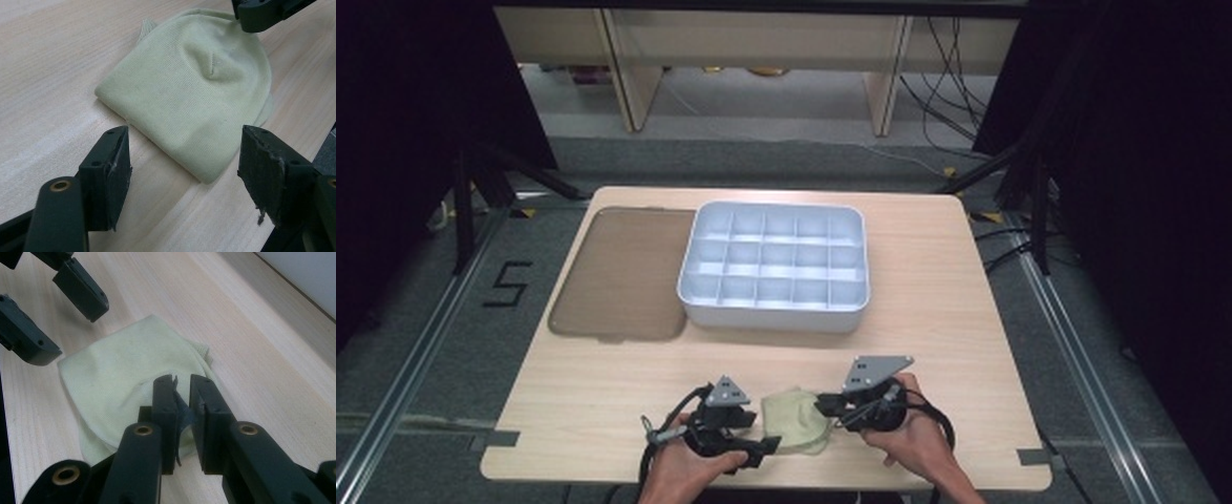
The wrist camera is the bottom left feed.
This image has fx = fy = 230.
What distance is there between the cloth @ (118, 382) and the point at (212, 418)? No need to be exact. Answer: roughly 0.08 meters
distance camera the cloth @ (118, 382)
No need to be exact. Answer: roughly 0.14 meters
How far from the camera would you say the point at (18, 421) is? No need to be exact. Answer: roughly 0.15 meters
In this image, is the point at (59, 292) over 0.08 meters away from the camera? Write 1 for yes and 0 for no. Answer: 1
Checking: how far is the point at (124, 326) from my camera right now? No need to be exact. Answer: roughly 0.18 meters
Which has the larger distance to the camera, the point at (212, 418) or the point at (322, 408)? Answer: the point at (322, 408)
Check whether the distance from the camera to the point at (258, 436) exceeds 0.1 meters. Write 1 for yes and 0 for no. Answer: 0
